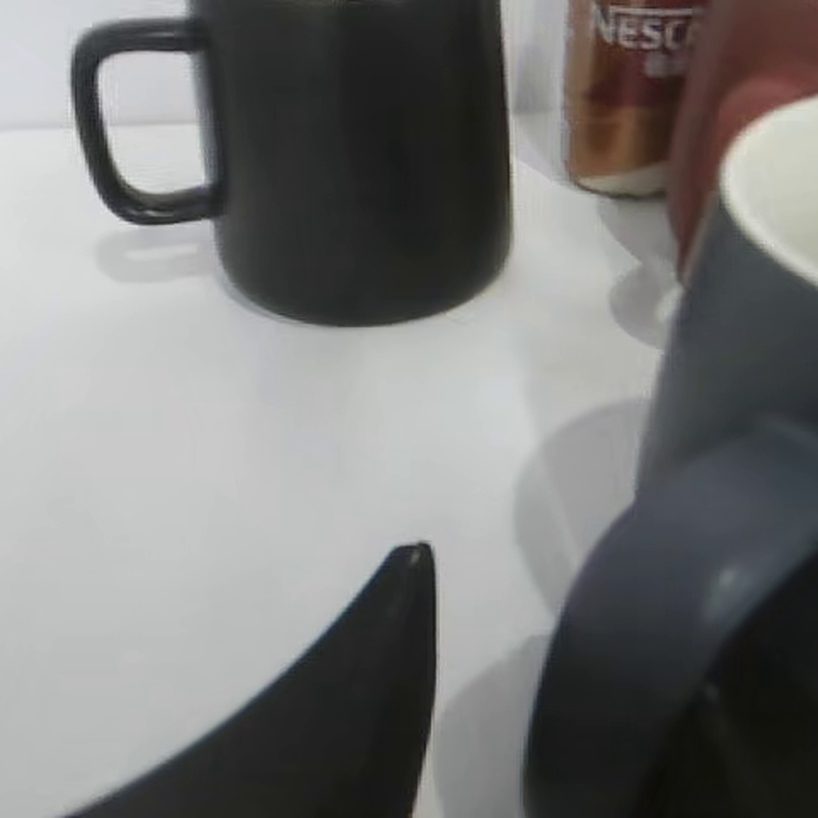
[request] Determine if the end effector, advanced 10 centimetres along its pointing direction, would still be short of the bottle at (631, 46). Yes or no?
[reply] yes
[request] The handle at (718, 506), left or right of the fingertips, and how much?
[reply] right by 0.02 metres
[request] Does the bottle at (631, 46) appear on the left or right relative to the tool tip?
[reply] right
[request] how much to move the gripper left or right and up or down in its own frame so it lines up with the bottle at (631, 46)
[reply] right by 0.04 metres, up by 0.08 metres
